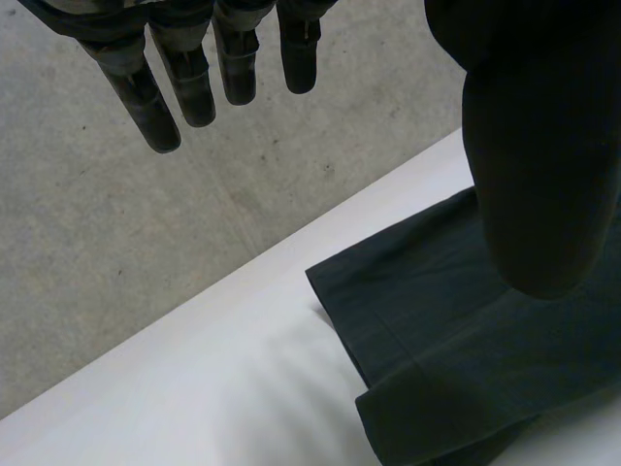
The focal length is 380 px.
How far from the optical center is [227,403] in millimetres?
317

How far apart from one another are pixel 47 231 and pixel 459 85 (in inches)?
35.25

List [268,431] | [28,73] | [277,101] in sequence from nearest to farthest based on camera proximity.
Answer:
[268,431] < [28,73] < [277,101]

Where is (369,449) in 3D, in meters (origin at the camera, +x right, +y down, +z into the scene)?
(0.033, 0.121, 0.215)

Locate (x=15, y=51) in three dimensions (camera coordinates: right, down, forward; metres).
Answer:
(-0.419, -0.261, 0.534)

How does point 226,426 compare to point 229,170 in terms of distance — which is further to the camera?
point 229,170

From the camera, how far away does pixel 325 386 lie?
28.0 centimetres

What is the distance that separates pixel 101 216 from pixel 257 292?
11.35 inches

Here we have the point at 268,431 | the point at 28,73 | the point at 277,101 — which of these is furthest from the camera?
the point at 277,101

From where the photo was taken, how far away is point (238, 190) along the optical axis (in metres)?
0.689

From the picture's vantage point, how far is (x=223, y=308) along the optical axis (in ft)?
1.742

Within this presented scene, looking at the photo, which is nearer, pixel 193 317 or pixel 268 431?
pixel 268 431

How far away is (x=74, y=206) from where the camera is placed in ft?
1.896

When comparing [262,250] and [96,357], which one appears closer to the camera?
[96,357]

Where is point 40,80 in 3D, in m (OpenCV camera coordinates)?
(-0.394, -0.227, 0.549)

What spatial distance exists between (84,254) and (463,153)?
653 millimetres

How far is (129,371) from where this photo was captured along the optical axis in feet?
1.589

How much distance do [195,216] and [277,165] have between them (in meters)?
0.181

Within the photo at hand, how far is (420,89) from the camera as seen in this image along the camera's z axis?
33.68 inches

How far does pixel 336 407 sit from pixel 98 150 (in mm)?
540

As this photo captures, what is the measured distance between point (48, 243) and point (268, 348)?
41.6 cm

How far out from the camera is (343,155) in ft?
2.558

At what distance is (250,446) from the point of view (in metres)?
0.260
